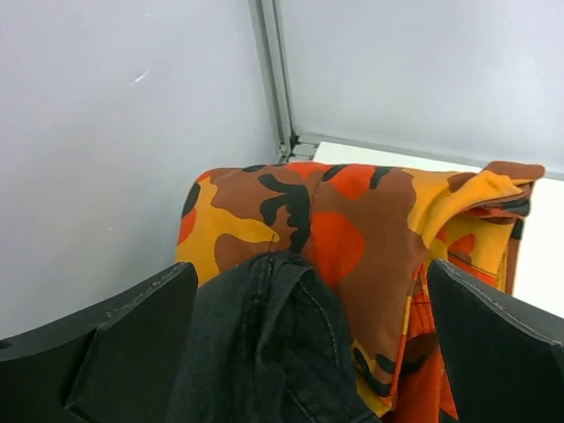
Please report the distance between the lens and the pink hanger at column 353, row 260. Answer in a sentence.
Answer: No pink hanger in view, so I can't say.
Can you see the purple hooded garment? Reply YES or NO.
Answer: NO
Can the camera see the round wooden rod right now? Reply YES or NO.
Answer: NO
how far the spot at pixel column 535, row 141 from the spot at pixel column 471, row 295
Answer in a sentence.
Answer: They're about 21.8 inches apart.
